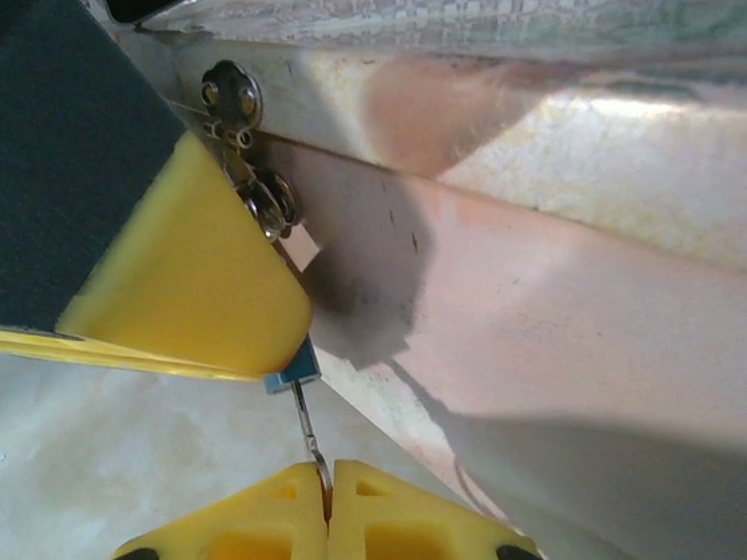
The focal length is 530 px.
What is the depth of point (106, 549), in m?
0.183
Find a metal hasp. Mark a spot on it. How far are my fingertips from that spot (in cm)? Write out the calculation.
Where the fingertips would meet: at (323, 491), depth ≈ 9.3 cm
Metal hasp: at (231, 96), depth ≈ 9.9 cm
Ahead = object depth - fingertip depth = 9.9 - 9.3 = 0.6 cm
Right of the fingertips ≈ -1.7 cm
Down from the fingertips ≈ -7.2 cm
Straight-line distance = √(ahead² + right² + down²) = √(0.6² + (-1.7)² + (-7.2)²) = 7.4 cm
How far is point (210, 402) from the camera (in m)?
0.213
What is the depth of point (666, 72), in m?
0.045
